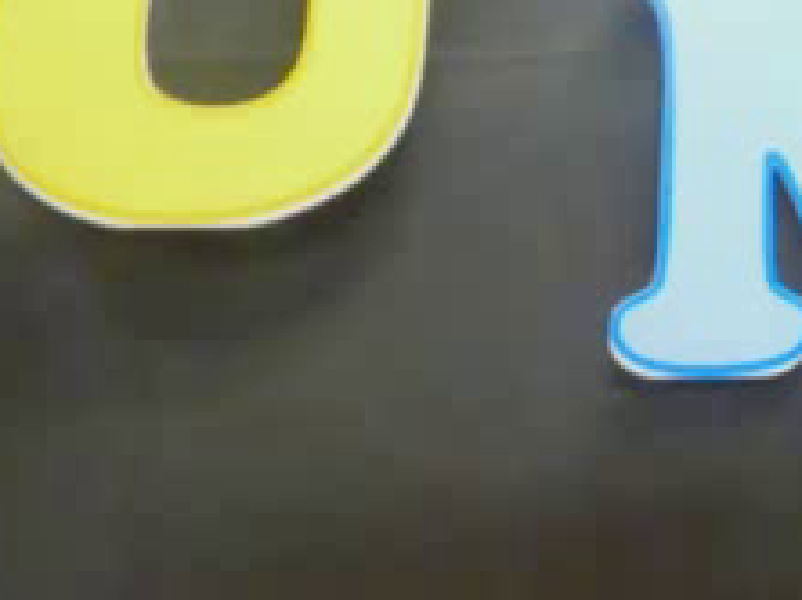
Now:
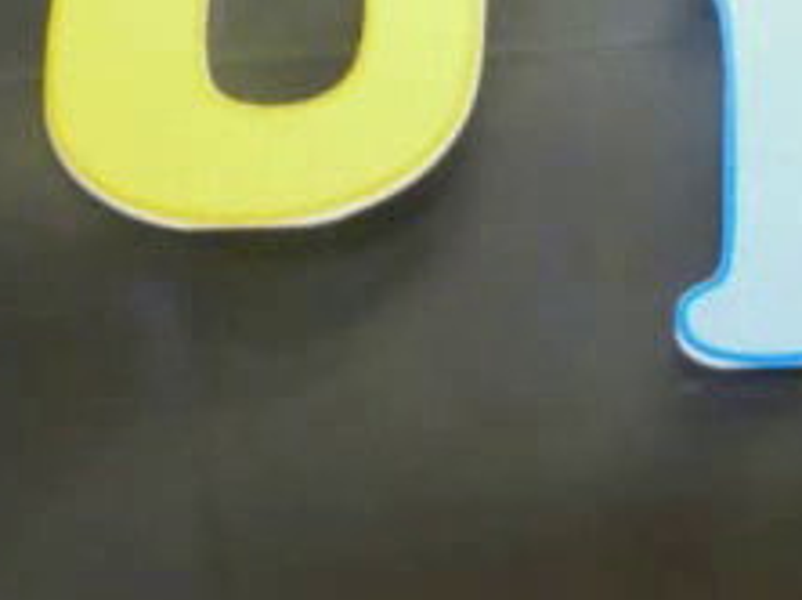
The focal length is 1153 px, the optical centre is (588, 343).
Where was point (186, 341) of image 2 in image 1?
[118, 339]
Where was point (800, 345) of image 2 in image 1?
[730, 356]
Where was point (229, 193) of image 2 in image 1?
[166, 192]
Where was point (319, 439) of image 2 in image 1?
[250, 441]
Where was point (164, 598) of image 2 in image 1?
[92, 599]
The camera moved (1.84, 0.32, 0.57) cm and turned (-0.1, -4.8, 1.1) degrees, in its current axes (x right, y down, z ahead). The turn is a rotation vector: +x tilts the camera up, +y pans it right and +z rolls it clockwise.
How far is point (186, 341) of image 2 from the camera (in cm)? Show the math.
Same point in image 1: (118, 339)
Lens distortion: too large to triangulate
Estimated depth: about 69.6 cm
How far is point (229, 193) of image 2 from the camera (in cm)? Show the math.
Same point in image 1: (166, 192)
Lens distortion: too large to triangulate
Estimated depth: about 69.1 cm
